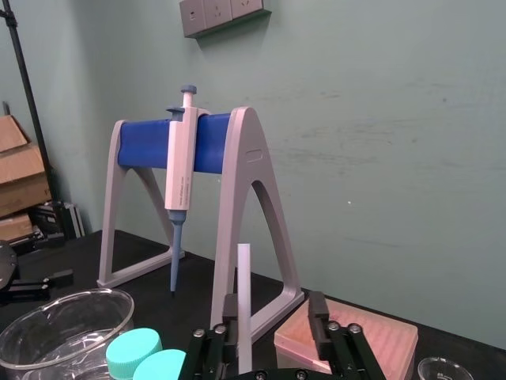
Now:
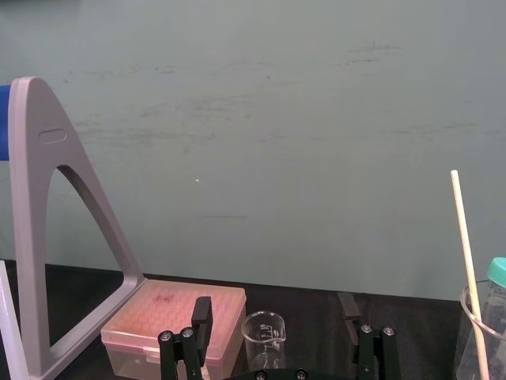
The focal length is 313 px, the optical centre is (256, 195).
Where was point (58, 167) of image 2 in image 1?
[253, 182]
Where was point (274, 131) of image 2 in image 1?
[445, 157]
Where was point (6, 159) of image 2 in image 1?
[219, 172]
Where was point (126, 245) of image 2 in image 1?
[290, 258]
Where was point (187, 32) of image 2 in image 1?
[358, 58]
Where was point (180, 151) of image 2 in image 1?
[336, 172]
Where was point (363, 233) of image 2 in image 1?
out of view
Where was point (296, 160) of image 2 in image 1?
[469, 191]
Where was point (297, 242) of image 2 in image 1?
[460, 285]
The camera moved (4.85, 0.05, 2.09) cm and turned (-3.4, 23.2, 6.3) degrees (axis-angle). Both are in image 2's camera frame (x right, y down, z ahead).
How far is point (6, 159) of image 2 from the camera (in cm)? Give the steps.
Same point in image 1: (219, 172)
Lens distortion: small
Without the rotation = (219, 172) rotated by (3.4, -23.2, -6.3) degrees = (71, 161)
Shift in x = 71 - 6 = 65 px
Pixels from centre = 71 - 256 = -185 px
Depth = (focal length * move right - pixels from centre * move ahead) / shift = (313 * 4.85 - (-185) * 2.09) / 65 = (1518.05 - (-386.65)) / 65 = 1904.7 / 65 = 29.3 cm
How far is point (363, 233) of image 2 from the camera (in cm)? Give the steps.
Same point in image 1: out of view, so can't triangulate
Estimated depth: about 64.6 cm
